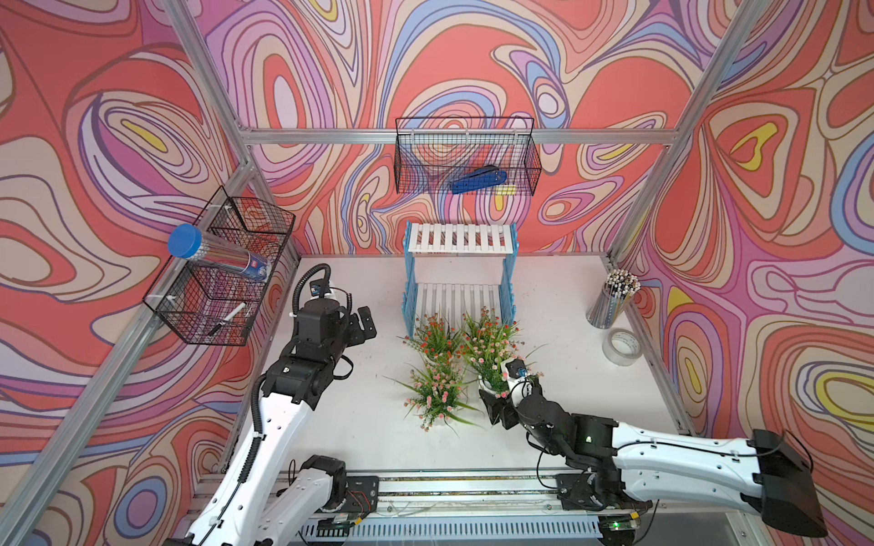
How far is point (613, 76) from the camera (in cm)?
82.6
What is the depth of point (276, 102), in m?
0.86
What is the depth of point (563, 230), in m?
1.19
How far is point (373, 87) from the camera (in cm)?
84.1
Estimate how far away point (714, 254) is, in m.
0.81
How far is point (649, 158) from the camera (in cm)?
98.1
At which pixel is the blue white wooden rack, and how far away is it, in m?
(444, 278), 1.135 m
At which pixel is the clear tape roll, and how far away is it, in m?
(622, 346), 0.985 m
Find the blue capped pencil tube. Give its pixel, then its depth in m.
(211, 251), 0.663 m
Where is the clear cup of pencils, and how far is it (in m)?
(619, 285), 0.900 m
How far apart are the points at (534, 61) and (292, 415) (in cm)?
91.1
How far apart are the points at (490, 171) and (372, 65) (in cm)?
38.4
